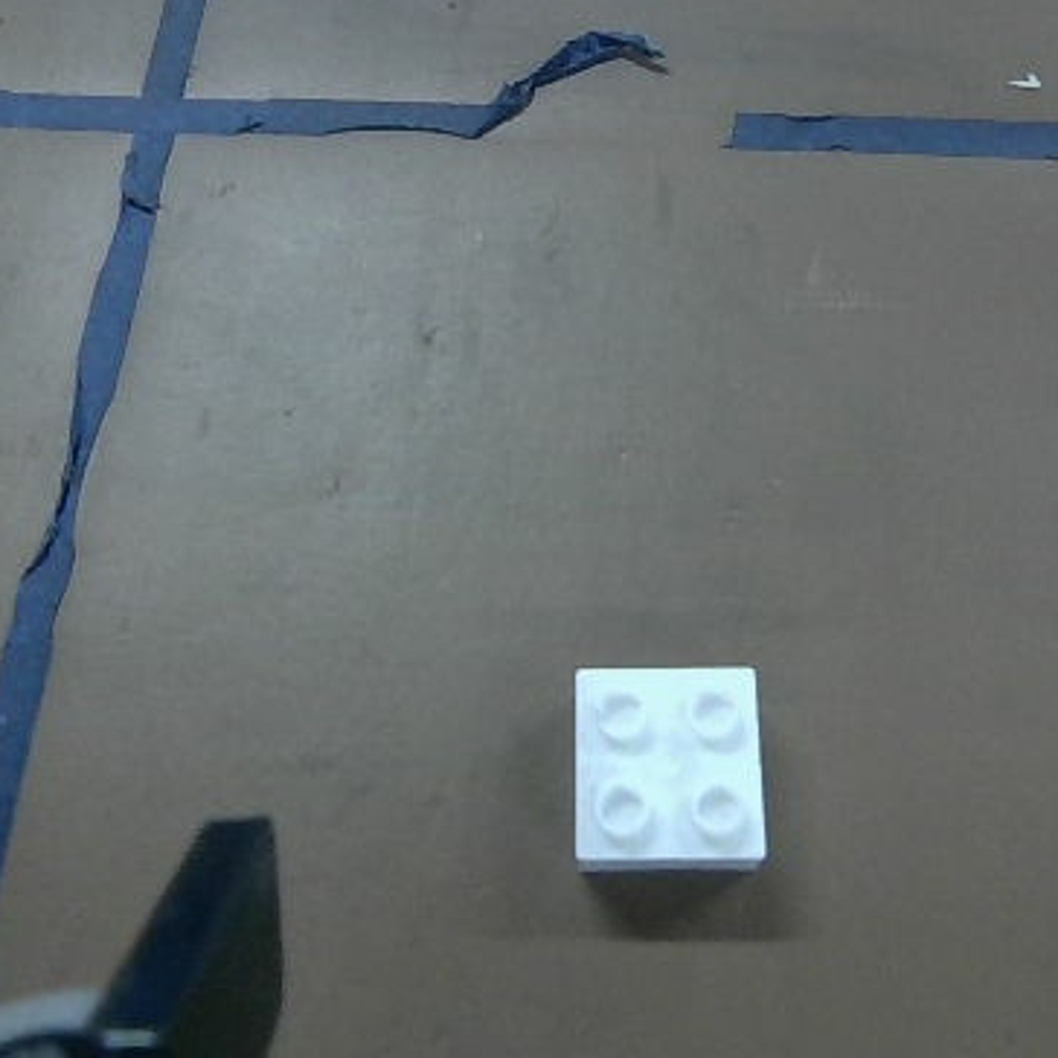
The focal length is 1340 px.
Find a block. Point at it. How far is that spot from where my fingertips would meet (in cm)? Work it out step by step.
Where the fingertips would meet: at (683, 857), depth ≈ 16.0 cm
Block: at (669, 745), depth ≈ 22.9 cm
Forward = object depth − fingertip depth = 22.9 − 16.0 = 6.9 cm
Right of the fingertips ≈ 0.2 cm
Down from the fingertips ≈ 0.7 cm
Total distance = √(forward² + right² + down²) = √(6.9² + 0.2² + 0.7²) = 6.9 cm
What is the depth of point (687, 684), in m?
0.234
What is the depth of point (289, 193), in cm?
30.7
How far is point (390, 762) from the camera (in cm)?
25.0
